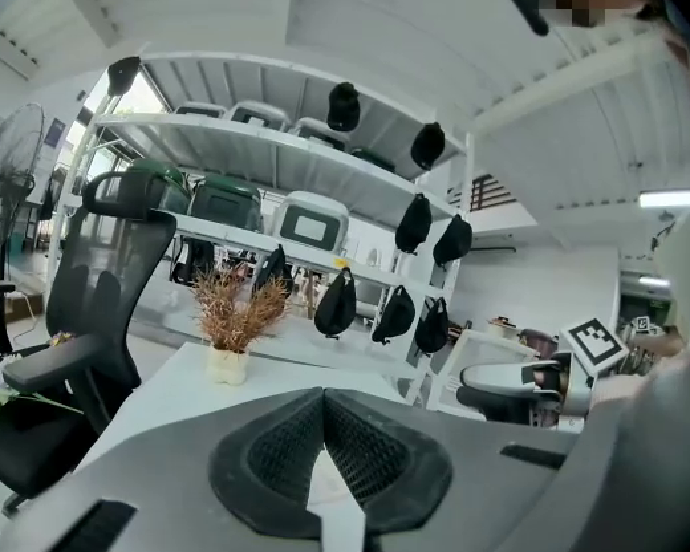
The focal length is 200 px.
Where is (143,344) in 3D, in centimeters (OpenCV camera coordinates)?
(-136.5, 44.5, 92.3)

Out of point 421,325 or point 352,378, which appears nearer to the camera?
point 352,378

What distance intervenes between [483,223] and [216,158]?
4554mm

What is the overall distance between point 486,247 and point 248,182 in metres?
5.145

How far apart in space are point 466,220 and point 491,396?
100.9 centimetres

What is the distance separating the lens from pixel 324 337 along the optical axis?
1020 millimetres

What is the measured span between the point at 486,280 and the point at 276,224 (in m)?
5.046

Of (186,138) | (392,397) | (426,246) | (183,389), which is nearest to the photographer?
(183,389)

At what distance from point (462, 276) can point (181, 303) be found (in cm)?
564.0

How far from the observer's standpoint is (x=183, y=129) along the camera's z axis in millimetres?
596

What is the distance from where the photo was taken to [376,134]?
111.7 cm

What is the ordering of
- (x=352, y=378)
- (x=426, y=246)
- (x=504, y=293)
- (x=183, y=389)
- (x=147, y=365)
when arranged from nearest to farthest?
(x=183, y=389)
(x=352, y=378)
(x=147, y=365)
(x=426, y=246)
(x=504, y=293)

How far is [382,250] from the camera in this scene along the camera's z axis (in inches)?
167.46

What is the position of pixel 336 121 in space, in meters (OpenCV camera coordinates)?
(-0.020, -0.652, 0.744)

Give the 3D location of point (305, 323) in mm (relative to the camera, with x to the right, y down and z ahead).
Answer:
(-243, 296, 1216)

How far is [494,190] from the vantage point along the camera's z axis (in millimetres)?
3697

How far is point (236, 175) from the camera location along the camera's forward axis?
3.716 feet

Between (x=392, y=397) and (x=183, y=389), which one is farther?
(x=392, y=397)

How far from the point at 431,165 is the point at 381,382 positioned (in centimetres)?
99.2

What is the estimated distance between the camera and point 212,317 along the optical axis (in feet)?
1.046

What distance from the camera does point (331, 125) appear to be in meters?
0.762

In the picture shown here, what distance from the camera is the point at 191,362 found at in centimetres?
37.4

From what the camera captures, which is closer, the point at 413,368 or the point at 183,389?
the point at 183,389
